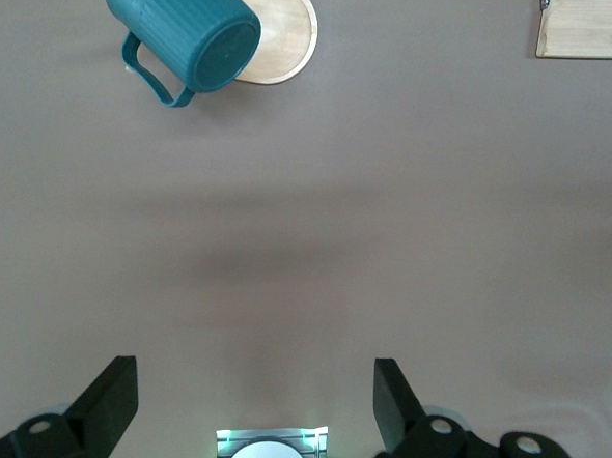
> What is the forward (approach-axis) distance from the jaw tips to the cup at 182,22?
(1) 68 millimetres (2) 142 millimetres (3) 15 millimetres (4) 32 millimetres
2
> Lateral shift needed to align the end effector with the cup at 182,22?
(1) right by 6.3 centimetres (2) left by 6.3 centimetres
2
